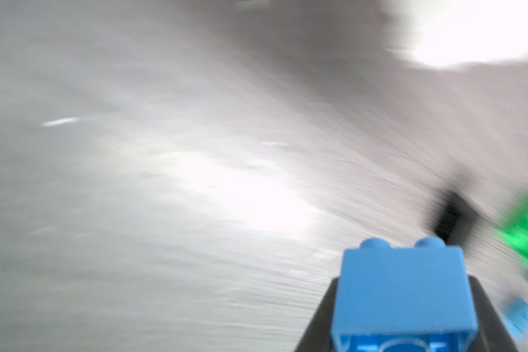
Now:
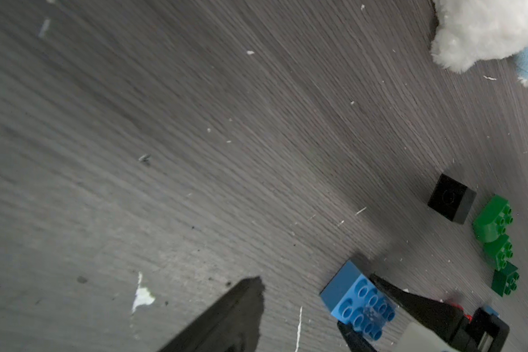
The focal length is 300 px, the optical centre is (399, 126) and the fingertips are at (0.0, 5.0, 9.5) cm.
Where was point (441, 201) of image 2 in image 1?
[441, 228]
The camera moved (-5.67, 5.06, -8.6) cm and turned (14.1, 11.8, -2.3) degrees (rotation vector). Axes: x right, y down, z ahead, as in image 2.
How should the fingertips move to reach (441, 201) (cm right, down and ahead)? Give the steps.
Same point in image 1: (441, 228)
Lens distortion: small
Without the rotation = (441, 228) rotated by (-14.1, -11.8, 2.3) degrees = (374, 320)
Parallax in y = 320 − 201 = 119 px
Pixels from centre = 320 − 126 = 194 px
Depth = (focal length × move down − pixels from centre × move ahead) / parallax = (300 × 5.06 − 194 × (-8.6)) / 119 = (1518 − (-1668.4)) / 119 = 3186.4 / 119 = 26.8 cm
Right of the camera ≈ 3.7 cm
Down from the camera ≈ 6.3 cm
Offset = (right, down, depth) − fingertips = (3.7, 6.3, 26.8) − (0.0, 5.0, 9.5) = (3.7, 1.3, 17.3) cm
Between the fingers? no
